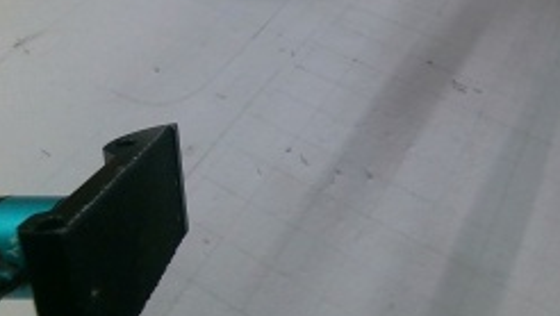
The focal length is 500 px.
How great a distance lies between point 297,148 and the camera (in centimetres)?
23.2

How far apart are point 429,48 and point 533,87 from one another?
59 millimetres

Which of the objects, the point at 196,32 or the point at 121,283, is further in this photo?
the point at 196,32

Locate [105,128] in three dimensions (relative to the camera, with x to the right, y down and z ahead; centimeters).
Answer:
(-8.2, -1.4, 24.5)

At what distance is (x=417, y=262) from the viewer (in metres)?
0.199

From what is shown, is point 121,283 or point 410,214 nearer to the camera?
point 121,283

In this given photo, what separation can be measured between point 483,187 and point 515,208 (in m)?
0.016

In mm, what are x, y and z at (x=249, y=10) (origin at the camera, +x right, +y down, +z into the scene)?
(-17, -86, 287)

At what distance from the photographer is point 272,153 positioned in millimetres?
231

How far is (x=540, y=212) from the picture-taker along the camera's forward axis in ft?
0.679

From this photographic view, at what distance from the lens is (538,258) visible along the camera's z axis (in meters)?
0.196

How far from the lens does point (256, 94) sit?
0.827 feet

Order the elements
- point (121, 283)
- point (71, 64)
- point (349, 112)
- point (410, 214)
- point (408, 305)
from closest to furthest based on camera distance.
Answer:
1. point (121, 283)
2. point (408, 305)
3. point (410, 214)
4. point (349, 112)
5. point (71, 64)

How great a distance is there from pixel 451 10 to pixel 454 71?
0.166 feet

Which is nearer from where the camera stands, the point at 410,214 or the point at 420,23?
the point at 410,214

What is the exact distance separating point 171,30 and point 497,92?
0.180 m

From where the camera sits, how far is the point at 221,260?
8.07 inches

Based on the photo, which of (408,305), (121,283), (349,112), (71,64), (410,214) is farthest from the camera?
(71,64)

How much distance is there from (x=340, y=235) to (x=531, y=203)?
0.284 ft

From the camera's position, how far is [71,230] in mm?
69

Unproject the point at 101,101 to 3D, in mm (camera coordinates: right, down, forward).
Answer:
(-87, -29, 254)

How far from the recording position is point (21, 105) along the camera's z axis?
25.5 centimetres

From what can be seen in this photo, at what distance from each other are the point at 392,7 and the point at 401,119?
0.277ft
